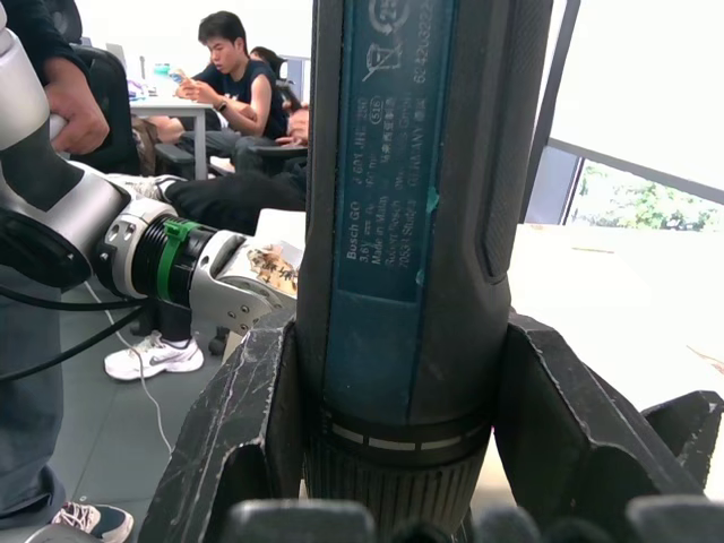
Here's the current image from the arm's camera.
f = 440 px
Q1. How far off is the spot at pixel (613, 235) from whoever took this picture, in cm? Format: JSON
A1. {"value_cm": 65.3}

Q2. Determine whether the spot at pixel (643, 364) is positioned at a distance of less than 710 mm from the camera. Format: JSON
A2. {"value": true}

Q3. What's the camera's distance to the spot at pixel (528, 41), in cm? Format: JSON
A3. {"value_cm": 6.0}

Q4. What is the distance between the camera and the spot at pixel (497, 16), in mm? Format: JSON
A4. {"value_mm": 57}

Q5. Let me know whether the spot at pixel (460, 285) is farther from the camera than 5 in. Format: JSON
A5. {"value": false}

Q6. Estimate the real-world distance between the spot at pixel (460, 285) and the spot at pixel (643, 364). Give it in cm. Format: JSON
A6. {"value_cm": 35.8}

